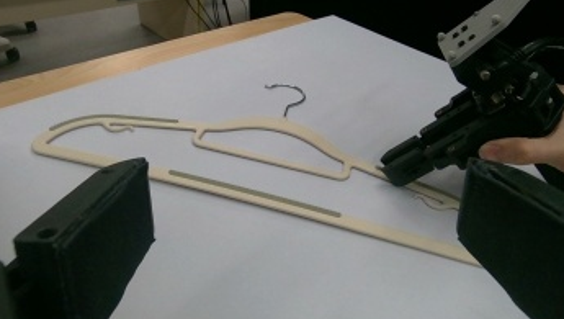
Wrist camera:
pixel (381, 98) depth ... 45.2 cm
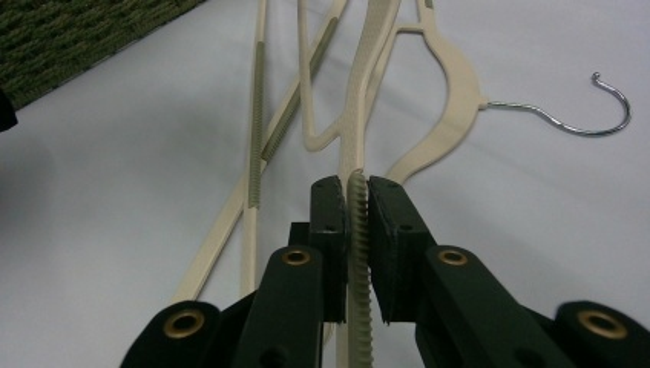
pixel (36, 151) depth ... 24.1 cm
